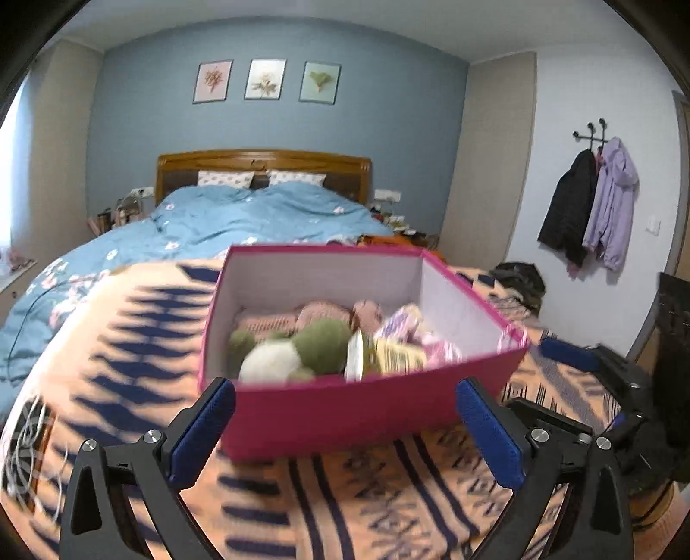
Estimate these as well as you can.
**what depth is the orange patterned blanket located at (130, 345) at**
26.8cm.

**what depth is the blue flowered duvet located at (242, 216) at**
117.9cm.

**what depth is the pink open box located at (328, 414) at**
17.4cm.

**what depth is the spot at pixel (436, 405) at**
21.5cm.

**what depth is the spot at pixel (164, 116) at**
138.3cm.

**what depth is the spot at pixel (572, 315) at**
115.4cm.

